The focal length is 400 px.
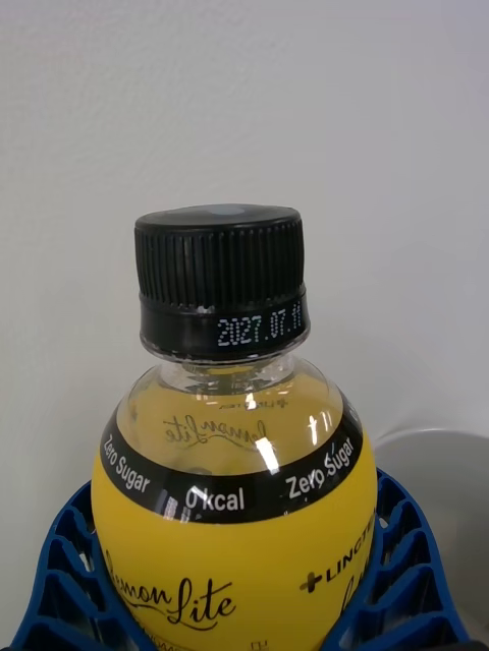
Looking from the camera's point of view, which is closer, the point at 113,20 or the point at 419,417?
the point at 113,20

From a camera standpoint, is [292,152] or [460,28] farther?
[460,28]

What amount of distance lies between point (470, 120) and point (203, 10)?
8.08 inches

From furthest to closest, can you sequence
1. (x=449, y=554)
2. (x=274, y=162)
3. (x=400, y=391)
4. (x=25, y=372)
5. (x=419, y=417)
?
(x=449, y=554) → (x=419, y=417) → (x=400, y=391) → (x=274, y=162) → (x=25, y=372)

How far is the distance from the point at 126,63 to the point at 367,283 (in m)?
0.193

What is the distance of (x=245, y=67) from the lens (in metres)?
0.195

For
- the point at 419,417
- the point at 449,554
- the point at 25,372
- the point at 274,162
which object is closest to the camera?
the point at 25,372

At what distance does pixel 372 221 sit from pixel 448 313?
0.442 feet

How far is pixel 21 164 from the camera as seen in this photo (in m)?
0.171

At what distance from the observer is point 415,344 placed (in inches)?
13.06

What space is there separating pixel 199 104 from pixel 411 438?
32.6cm

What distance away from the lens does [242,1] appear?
18.8 centimetres

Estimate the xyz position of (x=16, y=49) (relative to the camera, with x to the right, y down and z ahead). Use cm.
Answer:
(-9.1, -11.2, 15.9)

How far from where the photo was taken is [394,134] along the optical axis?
0.828 feet

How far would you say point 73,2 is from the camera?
159mm

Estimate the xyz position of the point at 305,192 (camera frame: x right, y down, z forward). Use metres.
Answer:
(0.036, -0.078, 0.230)

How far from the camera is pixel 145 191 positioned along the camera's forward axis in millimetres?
193

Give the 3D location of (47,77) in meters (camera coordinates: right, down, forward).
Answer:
(-0.081, -0.104, 0.164)

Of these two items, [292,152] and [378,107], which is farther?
[378,107]

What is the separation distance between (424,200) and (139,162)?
0.667ft

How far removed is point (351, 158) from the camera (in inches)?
9.42

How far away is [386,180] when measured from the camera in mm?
260

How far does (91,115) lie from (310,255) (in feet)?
0.459
